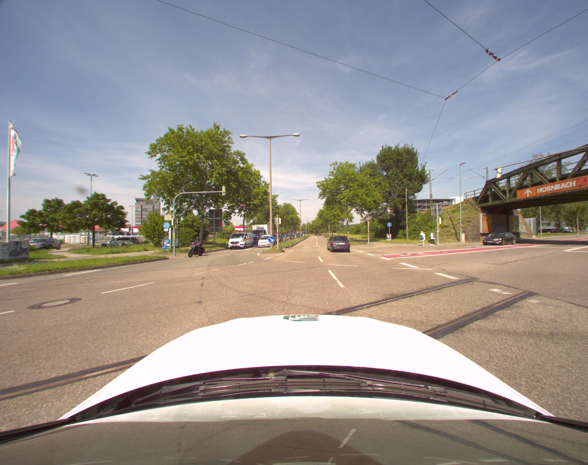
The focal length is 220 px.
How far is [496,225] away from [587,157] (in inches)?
619

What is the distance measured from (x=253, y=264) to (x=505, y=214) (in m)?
48.0

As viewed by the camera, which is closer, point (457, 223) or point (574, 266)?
point (574, 266)

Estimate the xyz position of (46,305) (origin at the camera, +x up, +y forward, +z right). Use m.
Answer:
(-1.72, 5.16, -5.91)

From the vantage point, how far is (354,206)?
3183cm

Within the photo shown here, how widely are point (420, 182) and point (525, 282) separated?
1288 inches

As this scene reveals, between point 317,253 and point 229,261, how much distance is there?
7269 mm

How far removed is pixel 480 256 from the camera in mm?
13493

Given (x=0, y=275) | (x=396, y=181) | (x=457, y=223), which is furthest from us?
(x=396, y=181)

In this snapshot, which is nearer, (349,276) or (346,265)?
(349,276)

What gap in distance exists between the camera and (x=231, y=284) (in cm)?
693

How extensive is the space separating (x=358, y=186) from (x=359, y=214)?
4.08 m

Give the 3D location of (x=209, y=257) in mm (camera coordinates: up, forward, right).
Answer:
(-1948, 16561, -6706)

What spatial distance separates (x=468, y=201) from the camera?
1336 inches

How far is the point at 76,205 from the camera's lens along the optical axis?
26.8 m

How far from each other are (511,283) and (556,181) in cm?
2589

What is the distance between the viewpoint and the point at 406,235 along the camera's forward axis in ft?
124

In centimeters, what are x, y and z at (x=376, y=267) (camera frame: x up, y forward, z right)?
(-160, 977, 347)

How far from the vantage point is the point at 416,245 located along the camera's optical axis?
80.3 ft

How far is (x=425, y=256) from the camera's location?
14226mm

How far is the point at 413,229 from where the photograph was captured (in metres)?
34.4

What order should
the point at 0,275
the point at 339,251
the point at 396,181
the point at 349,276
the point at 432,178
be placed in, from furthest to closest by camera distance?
the point at 432,178 > the point at 396,181 > the point at 339,251 > the point at 0,275 > the point at 349,276

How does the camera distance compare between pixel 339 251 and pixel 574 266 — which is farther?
pixel 339 251
